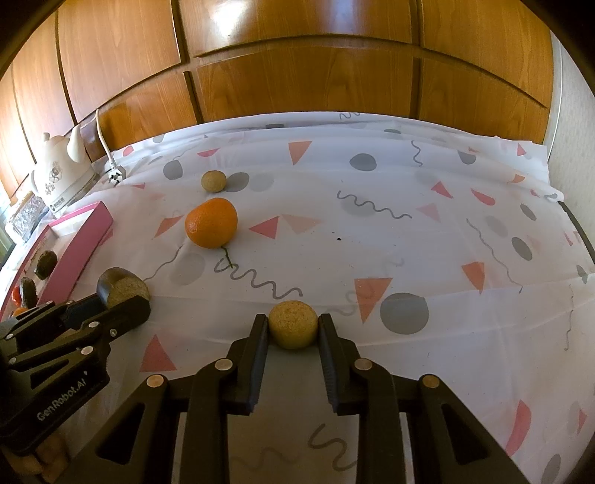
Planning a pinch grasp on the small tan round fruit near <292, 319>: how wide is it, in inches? ~1.0 in
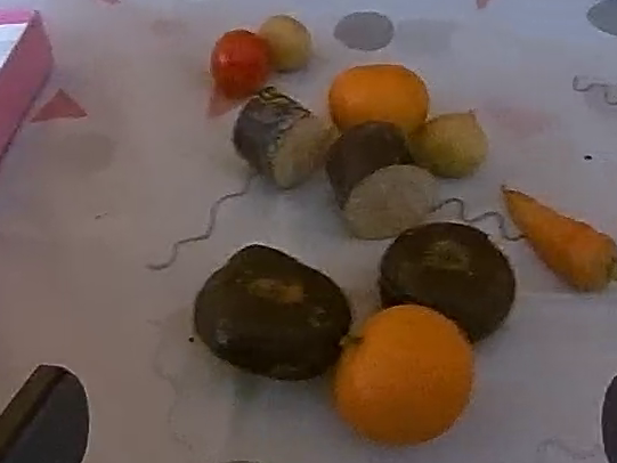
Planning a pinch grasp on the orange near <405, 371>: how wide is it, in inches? ~1.4 in
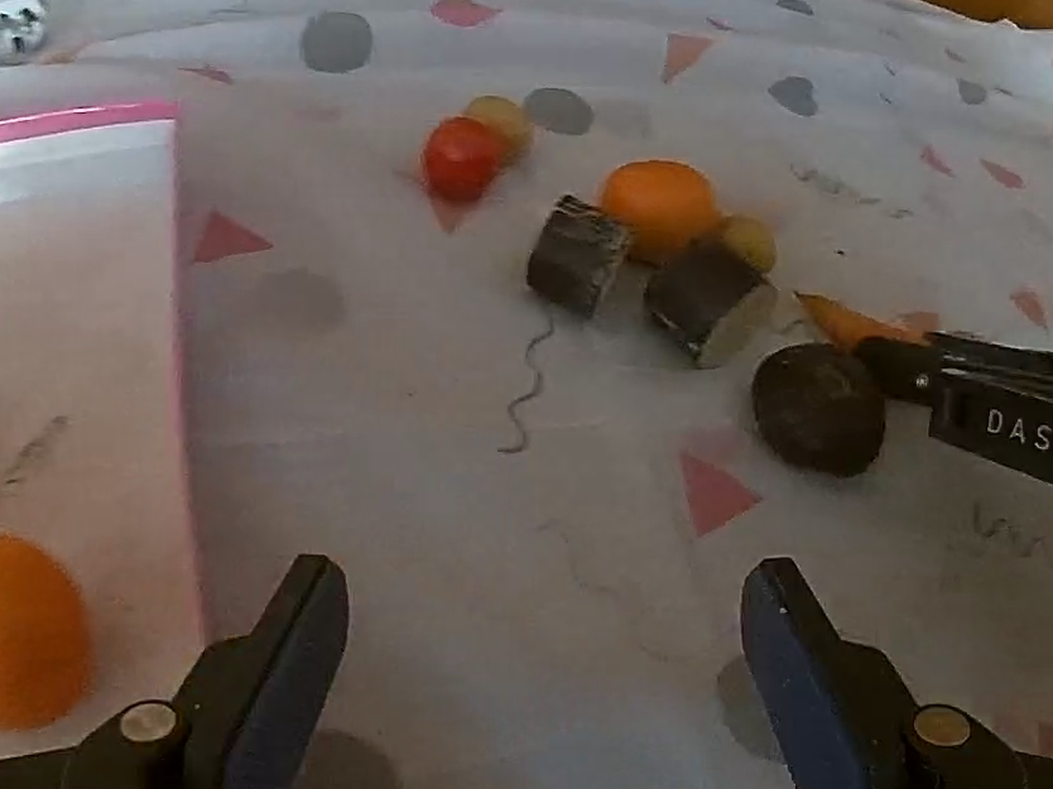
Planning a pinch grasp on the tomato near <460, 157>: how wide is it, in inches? ~1.1 in
